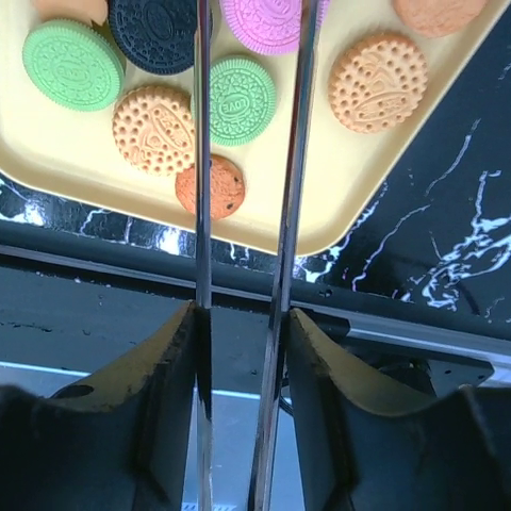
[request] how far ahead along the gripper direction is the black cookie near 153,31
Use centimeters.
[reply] 11.4
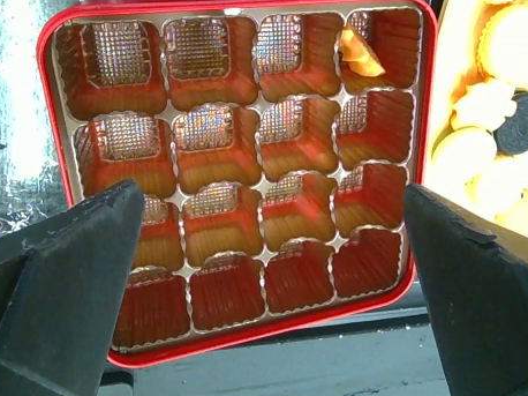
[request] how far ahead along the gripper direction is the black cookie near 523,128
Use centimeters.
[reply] 12.7
